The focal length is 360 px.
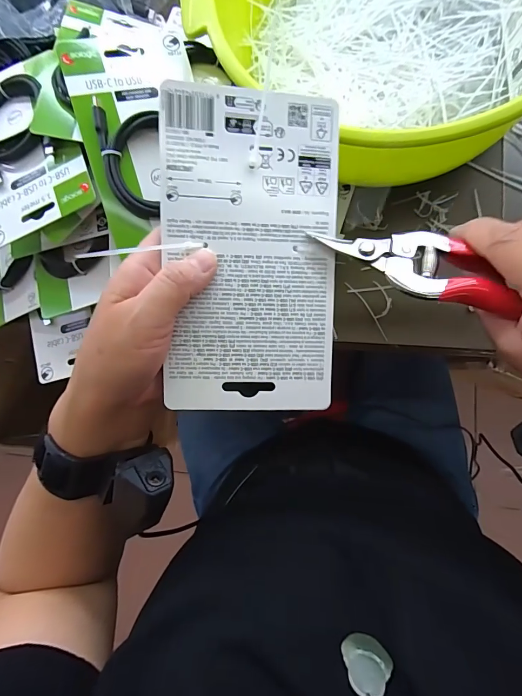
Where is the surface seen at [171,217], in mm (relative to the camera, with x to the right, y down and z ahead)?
(-50, -72, 198)

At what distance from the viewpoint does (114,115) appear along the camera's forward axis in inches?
11.09

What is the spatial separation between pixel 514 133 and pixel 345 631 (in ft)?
1.285

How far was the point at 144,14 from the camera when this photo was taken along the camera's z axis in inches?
14.36

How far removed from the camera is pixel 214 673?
6.51 inches

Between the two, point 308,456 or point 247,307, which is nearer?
point 247,307

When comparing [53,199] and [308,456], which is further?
[308,456]

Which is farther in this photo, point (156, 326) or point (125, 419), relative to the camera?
point (125, 419)

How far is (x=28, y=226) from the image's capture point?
29.0cm

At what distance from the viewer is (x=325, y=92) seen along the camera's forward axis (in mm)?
293

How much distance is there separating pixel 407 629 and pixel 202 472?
0.391 m

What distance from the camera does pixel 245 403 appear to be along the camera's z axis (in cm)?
21.6

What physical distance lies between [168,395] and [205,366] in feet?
0.092

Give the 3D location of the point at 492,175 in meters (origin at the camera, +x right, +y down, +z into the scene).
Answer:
(0.198, -0.148, 0.304)

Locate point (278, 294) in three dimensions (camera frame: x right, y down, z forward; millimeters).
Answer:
(10, -31, 209)

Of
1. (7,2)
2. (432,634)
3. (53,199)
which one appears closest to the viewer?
(432,634)

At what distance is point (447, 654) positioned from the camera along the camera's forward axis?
0.167 meters

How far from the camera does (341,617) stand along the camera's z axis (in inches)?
7.44

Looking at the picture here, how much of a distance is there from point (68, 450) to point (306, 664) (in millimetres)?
167

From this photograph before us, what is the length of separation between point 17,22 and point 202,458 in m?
0.528

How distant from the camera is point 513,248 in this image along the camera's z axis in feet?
0.559

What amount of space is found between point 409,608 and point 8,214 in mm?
390

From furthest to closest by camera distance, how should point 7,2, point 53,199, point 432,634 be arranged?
point 7,2 → point 53,199 → point 432,634
